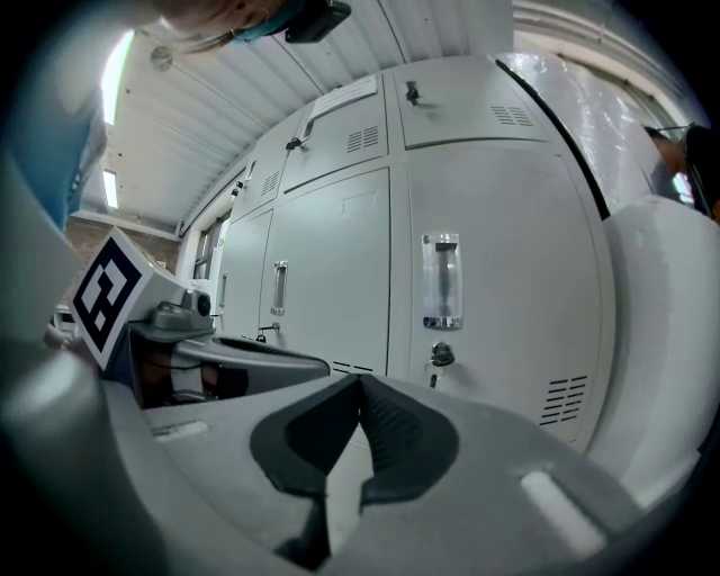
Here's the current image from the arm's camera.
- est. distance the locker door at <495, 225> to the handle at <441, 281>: 10cm
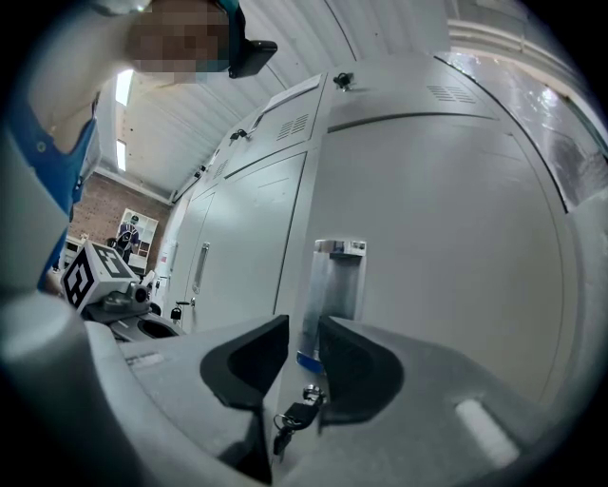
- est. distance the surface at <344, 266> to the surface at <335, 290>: 2cm
